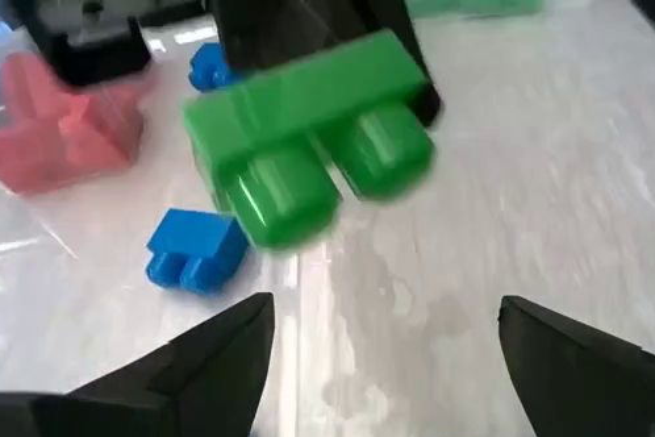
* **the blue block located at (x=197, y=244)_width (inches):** 2.8
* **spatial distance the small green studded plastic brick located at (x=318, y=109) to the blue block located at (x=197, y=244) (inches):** 9.0
